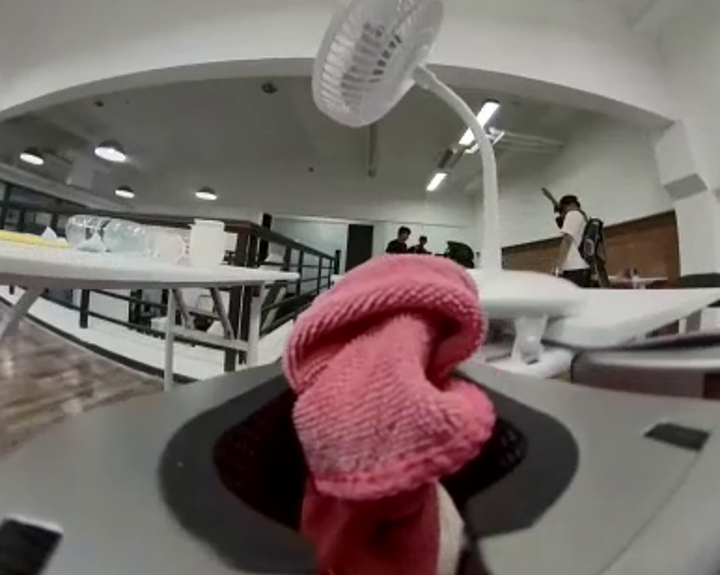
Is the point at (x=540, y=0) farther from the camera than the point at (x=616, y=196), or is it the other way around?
the point at (x=616, y=196)

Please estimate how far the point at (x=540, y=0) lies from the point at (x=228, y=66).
8.6 feet

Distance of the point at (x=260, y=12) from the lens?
4.5 feet

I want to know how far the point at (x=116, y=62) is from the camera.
4.6 feet

